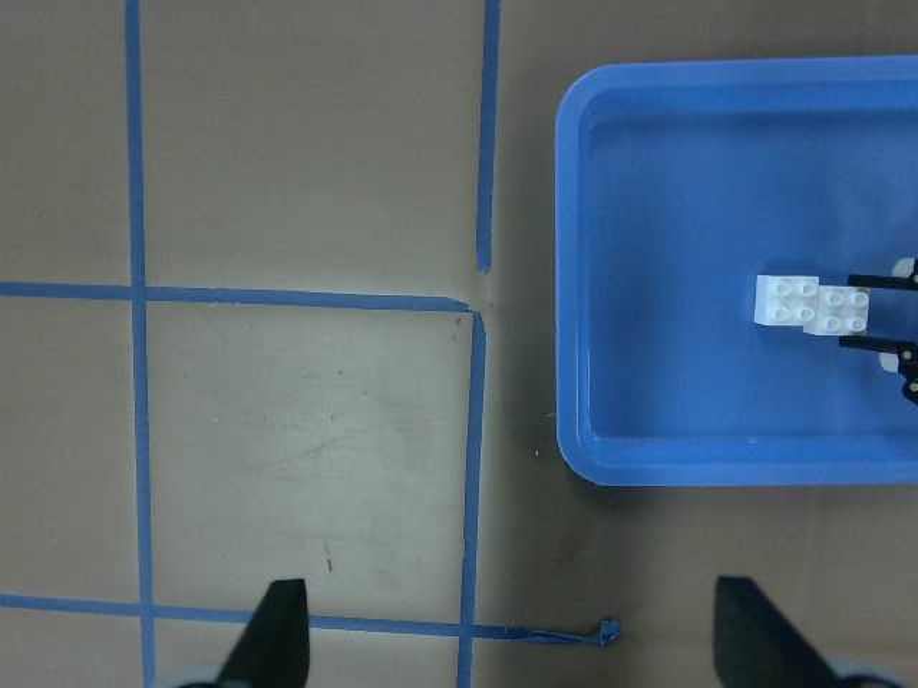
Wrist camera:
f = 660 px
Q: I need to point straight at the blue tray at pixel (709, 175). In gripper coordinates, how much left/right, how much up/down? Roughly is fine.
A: right: 15 cm, then up: 14 cm
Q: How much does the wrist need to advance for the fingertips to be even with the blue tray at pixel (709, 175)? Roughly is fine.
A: 29 cm
